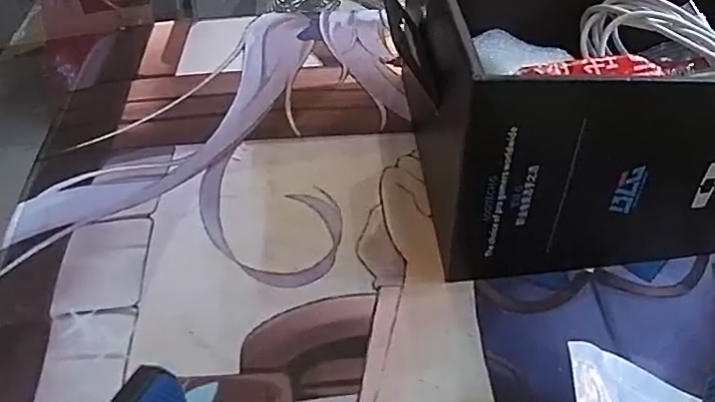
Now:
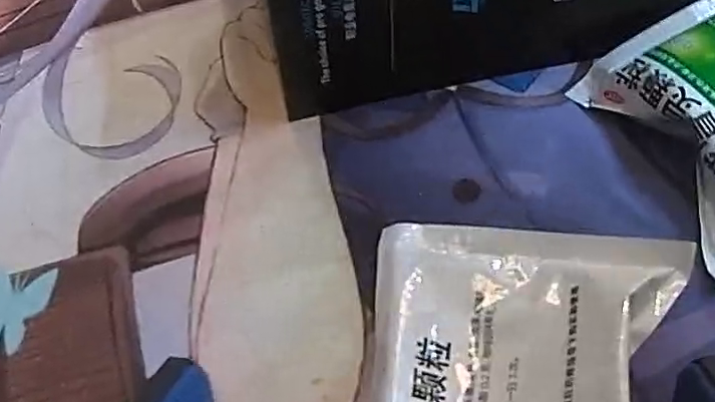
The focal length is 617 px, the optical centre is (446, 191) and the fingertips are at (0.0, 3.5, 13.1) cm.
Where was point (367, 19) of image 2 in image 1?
[538, 211]
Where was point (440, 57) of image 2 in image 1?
[587, 245]
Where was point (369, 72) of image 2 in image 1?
[526, 252]
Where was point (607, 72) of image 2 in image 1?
out of view
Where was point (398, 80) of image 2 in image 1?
[547, 260]
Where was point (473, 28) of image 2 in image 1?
[619, 223]
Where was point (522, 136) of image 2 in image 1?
[647, 324]
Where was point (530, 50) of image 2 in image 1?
[658, 241]
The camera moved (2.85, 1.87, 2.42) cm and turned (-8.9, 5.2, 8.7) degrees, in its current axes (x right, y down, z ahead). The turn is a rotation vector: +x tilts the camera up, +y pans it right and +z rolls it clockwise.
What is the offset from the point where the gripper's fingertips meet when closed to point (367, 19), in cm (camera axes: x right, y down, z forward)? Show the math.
Same point in image 1: (538, 211)
Lens distortion: small
Corrected for the turn = (538, 211) rotated by (8.9, -5.2, -8.7) degrees = (477, 105)
Shift in x = 477 - 367 = 110 px
Pixels from centre = 477 - 446 = 31 px
Depth = (focal length * move right - pixels from centre * move ahead) / shift = (617 * 2.85 - 31 * 2.42) / 110 = (1758.45 - 75.02) / 110 = 1683.43 / 110 = 15.3 cm
Right of the camera = (x - centre x) * depth / focal length = (367 - 446) * 15.3 / 617 = -2.0 cm
Down from the camera = (y - centre y) * depth / focal length = (19 - 191) * 15.3 / 617 = -4.3 cm
Offset = (right, down, depth) - fingertips = (-2.0, -4.3, 15.3) - (0.0, 3.5, 13.1) = (-2.0, -7.8, 2.2) cm
If I closed now, would that point be between the fingertips? no
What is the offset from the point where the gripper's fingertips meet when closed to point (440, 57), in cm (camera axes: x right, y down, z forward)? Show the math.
Same point in image 1: (587, 245)
Lens distortion: small
Corrected for the turn = (587, 245) rotated by (8.9, -5.2, -8.7) degrees = (529, 132)
Shift in x = 529 - 440 = 89 px
Pixels from centre = 529 - 446 = 83 px
Depth = (focal length * move right - pixels from centre * move ahead) / shift = (617 * 2.85 - 83 * 2.42) / 89 = (1758.45 - 200.86) / 89 = 1557.59 / 89 = 17.5 cm
Right of the camera = (x - centre x) * depth / focal length = (440 - 446) * 17.5 / 617 = -0.2 cm
Down from the camera = (y - centre y) * depth / focal length = (57 - 191) * 17.5 / 617 = -3.8 cm
Offset = (right, down, depth) - fingertips = (-0.2, -3.8, 17.5) - (0.0, 3.5, 13.1) = (-0.2, -7.3, 4.4) cm
If I closed now, would that point be between the fingertips? no
